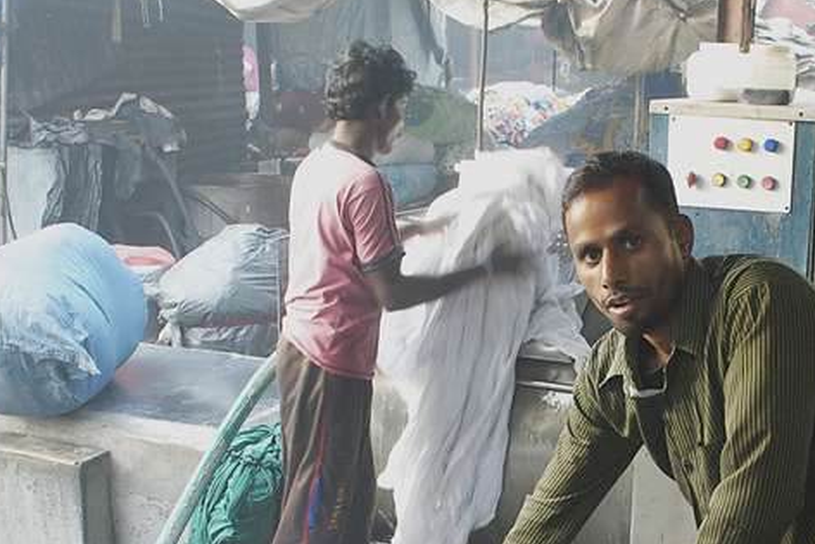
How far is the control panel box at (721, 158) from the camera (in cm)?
359.0
